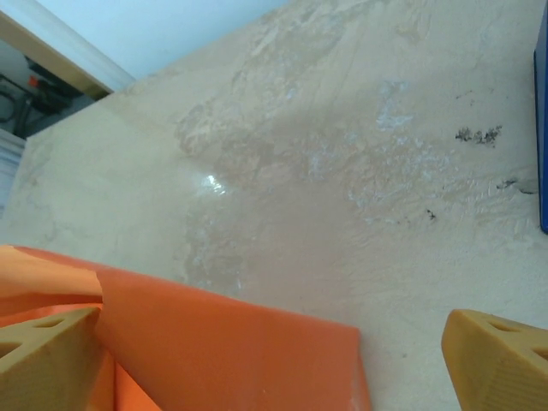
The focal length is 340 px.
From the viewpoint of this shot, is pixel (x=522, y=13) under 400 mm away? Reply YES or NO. YES
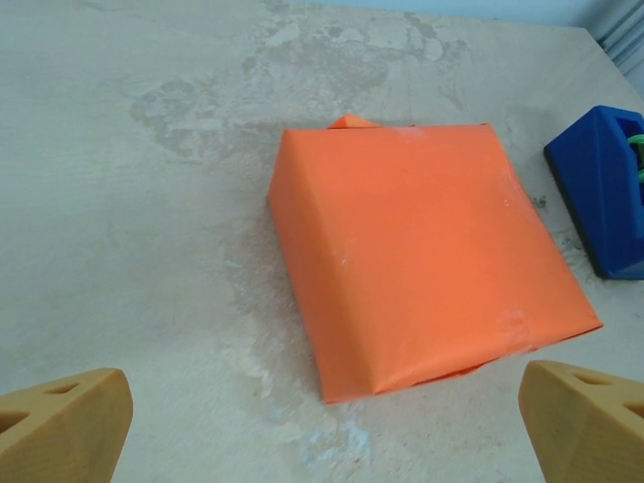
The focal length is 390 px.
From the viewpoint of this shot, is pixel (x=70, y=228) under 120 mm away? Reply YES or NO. NO
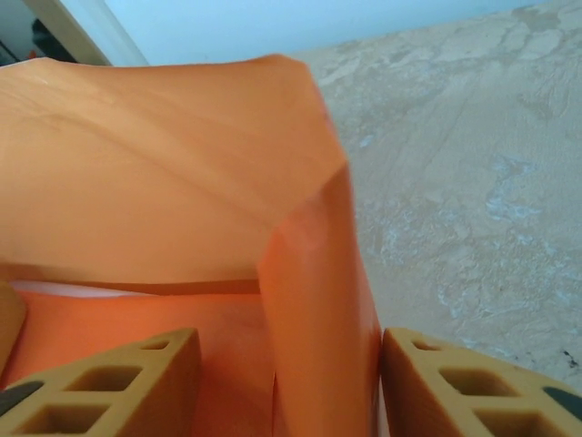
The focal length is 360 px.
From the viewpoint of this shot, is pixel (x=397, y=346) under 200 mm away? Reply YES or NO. YES
